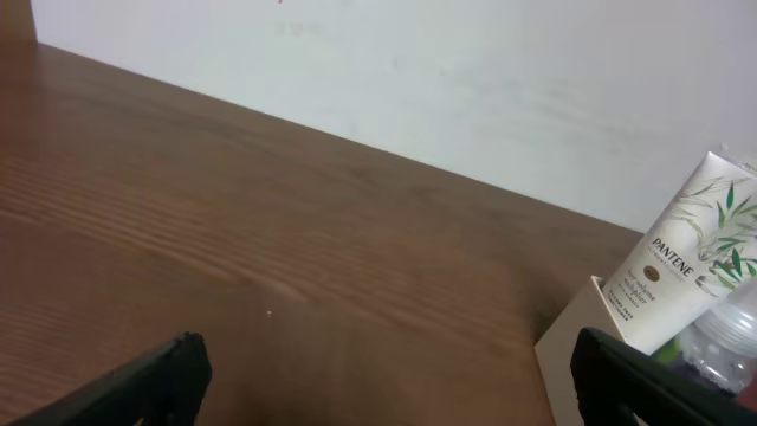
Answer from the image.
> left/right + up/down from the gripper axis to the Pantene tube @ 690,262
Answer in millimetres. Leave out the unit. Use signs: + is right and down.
+196, +61
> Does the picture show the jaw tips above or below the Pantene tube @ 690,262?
below
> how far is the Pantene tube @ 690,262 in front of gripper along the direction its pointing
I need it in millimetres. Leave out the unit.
133
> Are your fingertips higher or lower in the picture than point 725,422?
higher
